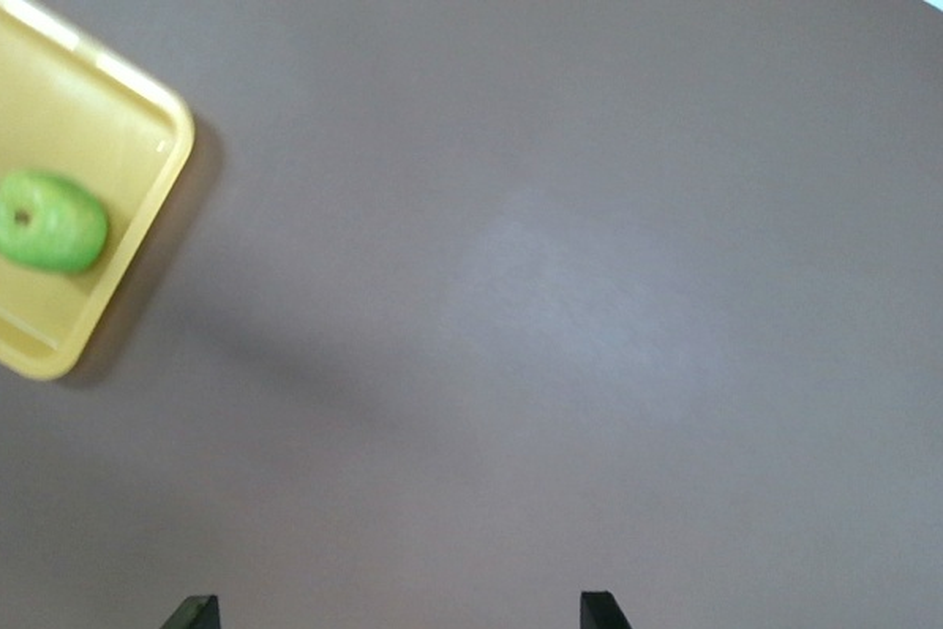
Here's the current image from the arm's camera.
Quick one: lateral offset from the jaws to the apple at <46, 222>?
left: 28.0 cm
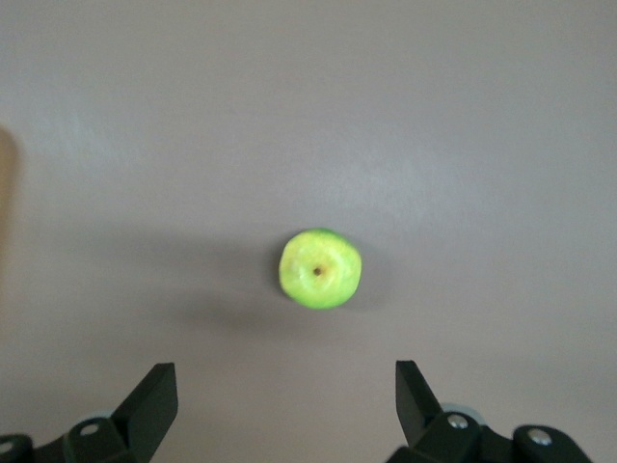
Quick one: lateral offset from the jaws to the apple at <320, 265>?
right: 2.1 cm
